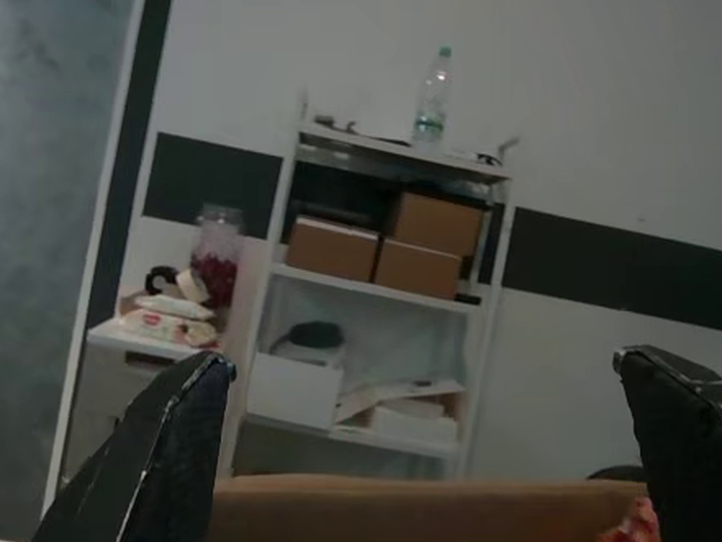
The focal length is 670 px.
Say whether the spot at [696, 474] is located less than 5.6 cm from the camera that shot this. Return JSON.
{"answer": false}
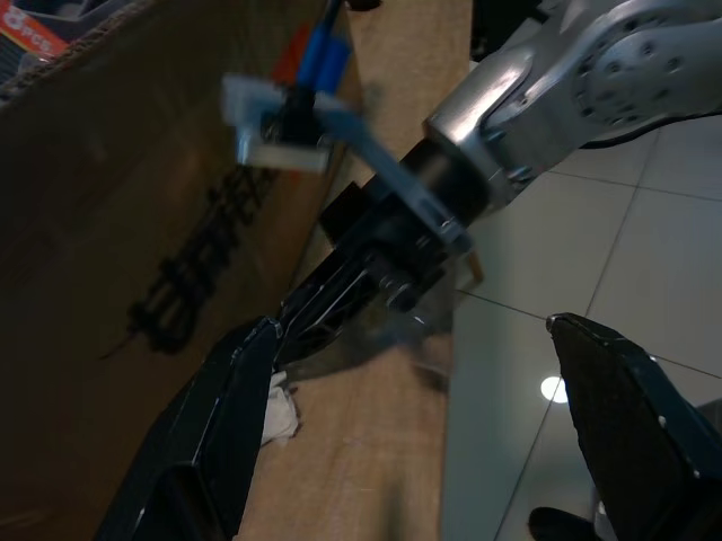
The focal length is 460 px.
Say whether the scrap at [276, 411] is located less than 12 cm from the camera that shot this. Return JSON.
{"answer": false}
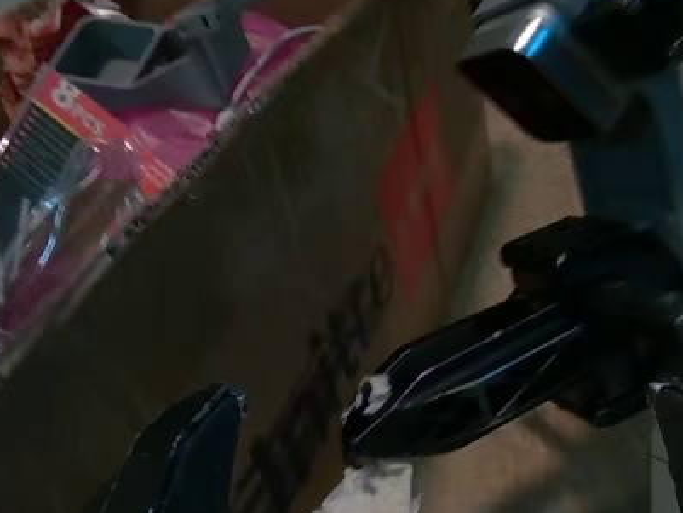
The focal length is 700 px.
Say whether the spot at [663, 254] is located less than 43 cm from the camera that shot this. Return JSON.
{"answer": true}
